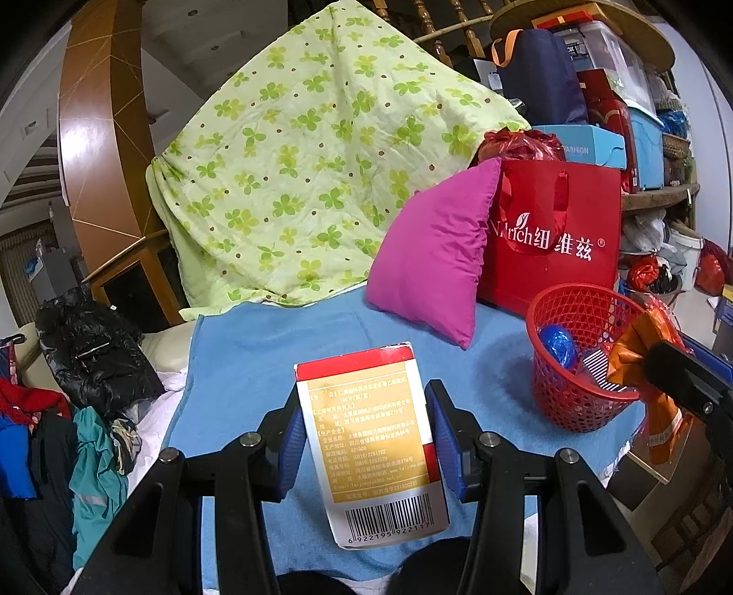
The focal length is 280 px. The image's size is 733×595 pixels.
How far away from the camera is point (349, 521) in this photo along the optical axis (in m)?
0.082

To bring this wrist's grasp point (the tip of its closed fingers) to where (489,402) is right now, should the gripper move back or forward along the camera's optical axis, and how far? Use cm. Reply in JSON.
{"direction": "forward", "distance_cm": 26.4}

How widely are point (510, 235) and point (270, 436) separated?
57.5 cm

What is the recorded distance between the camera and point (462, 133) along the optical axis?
2.076 ft

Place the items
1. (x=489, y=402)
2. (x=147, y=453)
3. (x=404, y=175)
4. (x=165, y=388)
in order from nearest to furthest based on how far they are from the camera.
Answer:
(x=489, y=402)
(x=147, y=453)
(x=165, y=388)
(x=404, y=175)

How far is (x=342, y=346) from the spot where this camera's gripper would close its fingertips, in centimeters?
51.1

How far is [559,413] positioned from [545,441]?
0.148 ft

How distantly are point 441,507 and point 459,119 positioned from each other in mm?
847

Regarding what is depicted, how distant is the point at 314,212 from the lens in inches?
42.61

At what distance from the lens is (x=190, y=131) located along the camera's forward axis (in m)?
0.864

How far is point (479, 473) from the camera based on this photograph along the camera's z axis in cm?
6.6

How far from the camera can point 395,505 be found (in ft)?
0.276

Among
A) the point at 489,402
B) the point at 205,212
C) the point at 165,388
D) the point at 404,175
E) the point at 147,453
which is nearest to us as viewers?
the point at 489,402

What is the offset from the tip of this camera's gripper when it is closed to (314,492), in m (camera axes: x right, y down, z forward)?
(-0.071, 0.216, 0.202)

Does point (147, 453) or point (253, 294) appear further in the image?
point (253, 294)

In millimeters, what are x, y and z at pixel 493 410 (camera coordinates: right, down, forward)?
(194, 147, 378)

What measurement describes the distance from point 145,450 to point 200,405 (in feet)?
0.647

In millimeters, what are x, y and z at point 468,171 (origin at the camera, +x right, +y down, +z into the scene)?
(221, -305, 517)

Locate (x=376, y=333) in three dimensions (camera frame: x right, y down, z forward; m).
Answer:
(0.024, 0.045, 0.642)

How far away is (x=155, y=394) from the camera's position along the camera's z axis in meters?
0.644

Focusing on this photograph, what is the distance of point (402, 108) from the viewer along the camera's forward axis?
2.315 ft

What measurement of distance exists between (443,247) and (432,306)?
0.120 m

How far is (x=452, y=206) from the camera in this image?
52.7cm

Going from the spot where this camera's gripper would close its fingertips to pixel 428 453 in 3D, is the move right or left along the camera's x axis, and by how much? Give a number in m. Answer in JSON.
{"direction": "right", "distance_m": 0.023}

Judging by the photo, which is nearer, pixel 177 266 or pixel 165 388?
pixel 165 388

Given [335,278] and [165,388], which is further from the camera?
[335,278]

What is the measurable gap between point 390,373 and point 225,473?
6.5 centimetres
